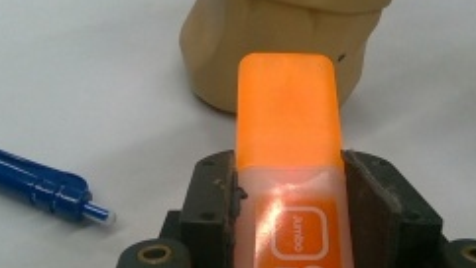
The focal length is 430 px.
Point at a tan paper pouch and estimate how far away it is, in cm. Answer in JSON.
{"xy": [292, 28], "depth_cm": 15.8}
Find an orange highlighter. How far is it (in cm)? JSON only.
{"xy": [292, 201], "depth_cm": 8.4}
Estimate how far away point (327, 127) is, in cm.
9.4
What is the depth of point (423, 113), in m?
0.225
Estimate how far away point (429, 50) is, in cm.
26.6
